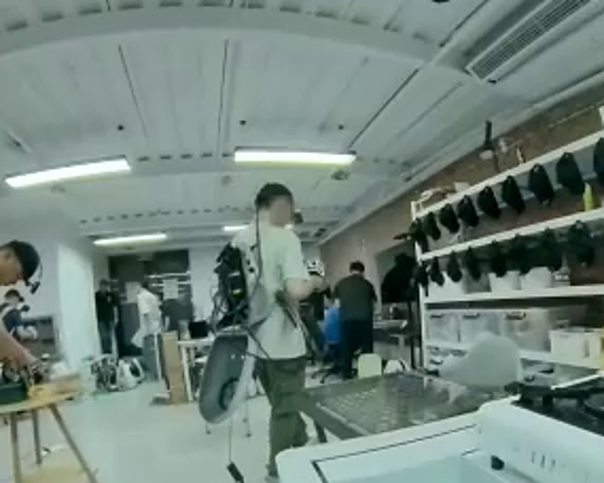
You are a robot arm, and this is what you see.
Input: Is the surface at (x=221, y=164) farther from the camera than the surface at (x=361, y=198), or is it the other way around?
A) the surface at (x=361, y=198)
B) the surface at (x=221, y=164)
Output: A
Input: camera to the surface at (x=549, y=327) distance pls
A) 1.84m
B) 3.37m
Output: A
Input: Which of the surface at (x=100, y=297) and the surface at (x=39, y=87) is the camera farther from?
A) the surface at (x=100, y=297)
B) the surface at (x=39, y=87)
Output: A
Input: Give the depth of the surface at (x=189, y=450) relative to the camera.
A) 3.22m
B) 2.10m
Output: B
